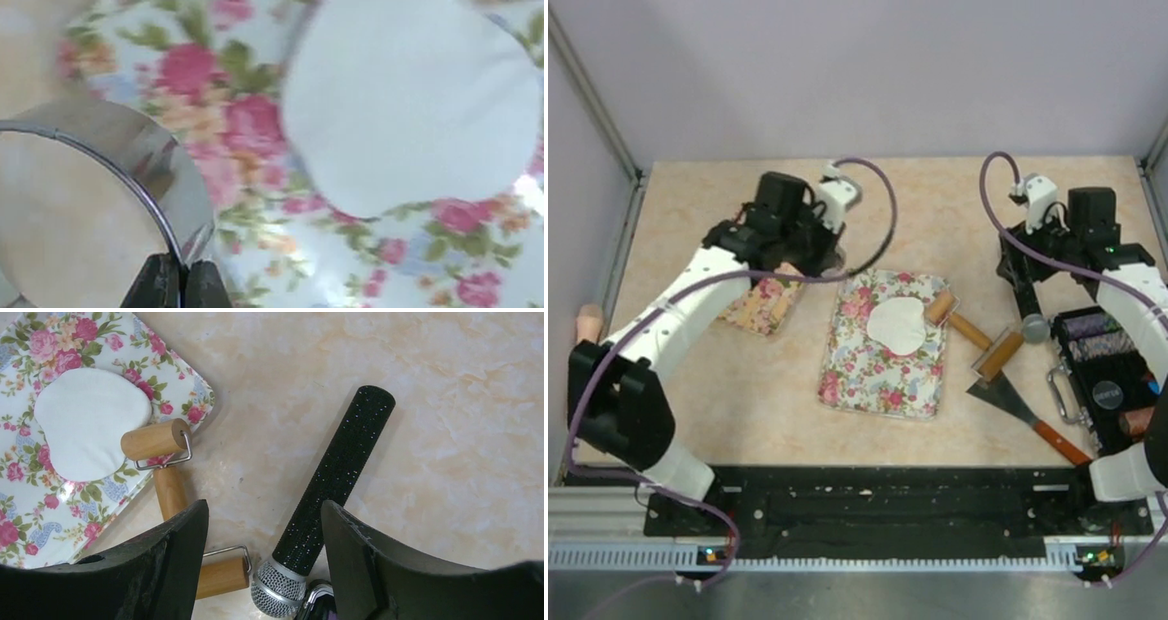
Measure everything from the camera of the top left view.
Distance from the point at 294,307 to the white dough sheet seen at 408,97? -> Roughly 10.8 centimetres.
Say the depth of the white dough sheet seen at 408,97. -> That's 31.7 centimetres.
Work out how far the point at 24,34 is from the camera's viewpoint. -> Approximately 30.6 centimetres.
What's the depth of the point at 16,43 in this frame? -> It's 30.6 centimetres away.
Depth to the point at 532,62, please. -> That's 32.9 centimetres.
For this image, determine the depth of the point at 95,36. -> 30.8 centimetres.
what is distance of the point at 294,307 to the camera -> The point at 294,307 sits about 31.8 centimetres away.
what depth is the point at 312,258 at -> About 31.8 centimetres.
